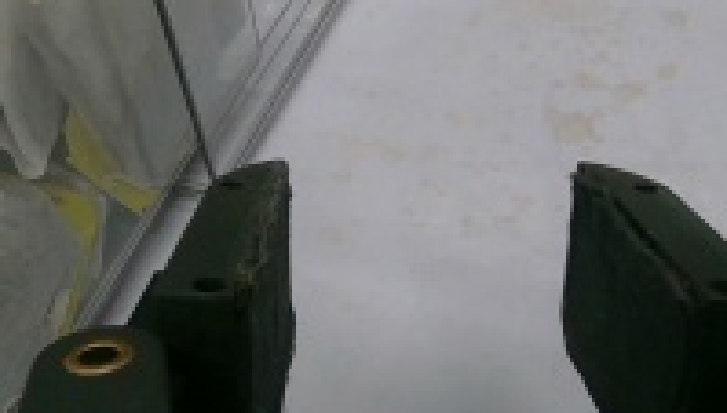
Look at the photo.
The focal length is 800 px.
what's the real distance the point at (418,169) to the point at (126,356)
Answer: 11.2 centimetres
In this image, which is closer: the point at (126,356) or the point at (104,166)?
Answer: the point at (126,356)
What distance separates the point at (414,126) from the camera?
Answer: 18.4 centimetres
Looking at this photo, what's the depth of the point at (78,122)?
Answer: 13.5 centimetres
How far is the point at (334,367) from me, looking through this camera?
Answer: 14.4 centimetres
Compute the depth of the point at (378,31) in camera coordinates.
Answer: 20.9 centimetres
